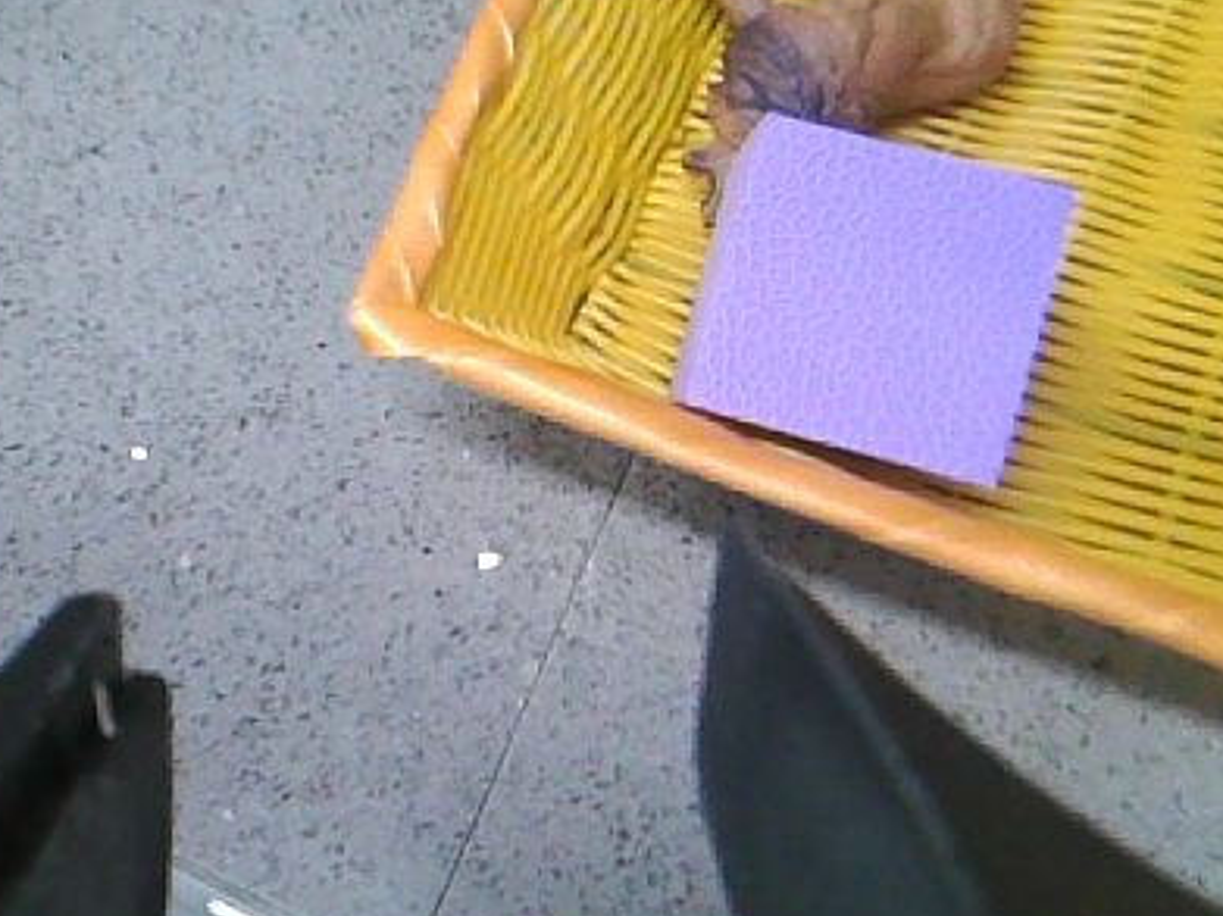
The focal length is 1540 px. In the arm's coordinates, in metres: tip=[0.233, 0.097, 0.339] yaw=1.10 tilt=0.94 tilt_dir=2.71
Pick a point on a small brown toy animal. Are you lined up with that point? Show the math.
Small brown toy animal: pixel (877, 48)
Spot straight below the gripper: below the picture
Gap right in the picture ≈ 0.099 m
Gap up in the picture ≈ 0.206 m
Picture right, in the arm's axes = (cos(yaw), sin(yaw)) = (cos(1.10), sin(1.10)) = (0.454, 0.891)
Picture up, in the arm's axes = (-sin(yaw), cos(yaw)) = (-0.891, 0.454)
Move = gap right × picture right + gap up × picture up = 0.099 × (0.454, 0.891) + 0.206 × (-0.891, 0.454) = (-0.139, 0.182) m
Target = tip + move = (0.233, 0.097) + (-0.139, 0.182) = (0.094, 0.279) m
Distance to move = √((-0.139)² + 0.182²) = 0.229 m
Lined up (within 0.02 m)? 0.229 ≥ 0.02, so no
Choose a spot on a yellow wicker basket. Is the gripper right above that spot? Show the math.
Yellow wicker basket: pixel (502, 264)
Spot straight below the gripper: below the picture
Gap right in the picture ≈ 0.007 m
Gap up in the picture ≈ 0.151 m
Picture right, in the arm's axes = (cos(yaw), sin(yaw)) = (cos(1.10), sin(1.10)) = (0.454, 0.891)
Picture up, in the arm's axes = (-sin(yaw), cos(yaw)) = (-0.891, 0.454)
Move = gap right × picture right + gap up × picture up = 0.007 × (0.454, 0.891) + 0.151 × (-0.891, 0.454) = (-0.131, 0.075) m
Target = tip + move = (0.233, 0.097) + (-0.131, 0.075) = (0.102, 0.172) m
Distance to move = √((-0.131)² + 0.075²) = 0.151 m
Lined up (within 0.02 m)? 0.151 ≥ 0.02, so no
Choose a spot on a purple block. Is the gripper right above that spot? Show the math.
Purple block: pixel (877, 301)
Spot straight below the gripper: below the picture
Gap right in the picture ≈ 0.078 m
Gap up in the picture ≈ 0.120 m
Picture right, in the arm's axes = (cos(yaw), sin(yaw)) = (cos(1.10), sin(1.10)) = (0.454, 0.891)
Picture up, in the arm's axes = (-sin(yaw), cos(yaw)) = (-0.891, 0.454)
Move = gap right × picture right + gap up × picture up = 0.078 × (0.454, 0.891) + 0.120 × (-0.891, 0.454) = (-0.072, 0.124) m
Target = tip + move = (0.233, 0.097) + (-0.072, 0.124) = (0.161, 0.221) m
Distance to move = √((-0.072)² + 0.124²) = 0.143 m
Lined up (within 0.02 m)? 0.143 ≥ 0.02, so no
